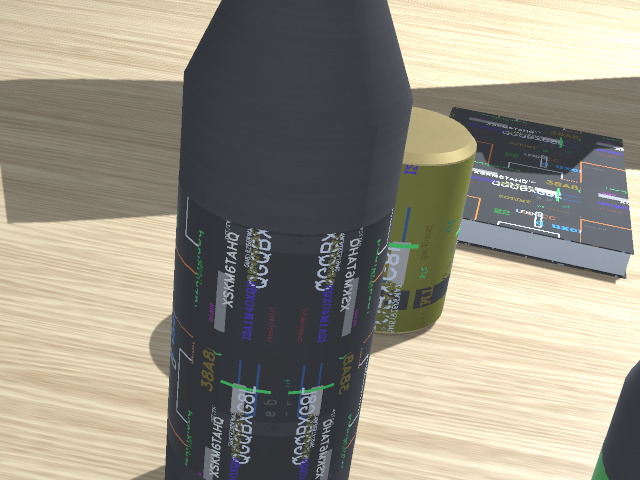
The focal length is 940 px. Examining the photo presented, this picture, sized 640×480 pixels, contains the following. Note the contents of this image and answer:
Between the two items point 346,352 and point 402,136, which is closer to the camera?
point 402,136

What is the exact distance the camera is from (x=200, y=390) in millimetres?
336

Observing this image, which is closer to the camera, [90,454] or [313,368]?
[313,368]

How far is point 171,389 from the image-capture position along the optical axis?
357 mm

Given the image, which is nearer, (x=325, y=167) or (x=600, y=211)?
(x=325, y=167)

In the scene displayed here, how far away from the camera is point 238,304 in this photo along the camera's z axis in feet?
1.02

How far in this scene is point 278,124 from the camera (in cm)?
27.9

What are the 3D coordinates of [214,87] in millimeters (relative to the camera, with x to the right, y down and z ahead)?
(-32, -46, 287)

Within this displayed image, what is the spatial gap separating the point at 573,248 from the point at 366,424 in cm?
22.8

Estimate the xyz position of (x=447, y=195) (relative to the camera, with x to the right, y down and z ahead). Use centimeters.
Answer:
(6.5, -2.3, 48.3)

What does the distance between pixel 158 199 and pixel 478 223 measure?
21.3 centimetres

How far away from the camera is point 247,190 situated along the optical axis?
0.957 ft

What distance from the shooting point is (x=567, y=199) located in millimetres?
662

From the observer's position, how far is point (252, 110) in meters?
0.28

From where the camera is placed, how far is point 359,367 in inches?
13.55

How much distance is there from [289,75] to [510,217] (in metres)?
0.38

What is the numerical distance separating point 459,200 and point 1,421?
249mm
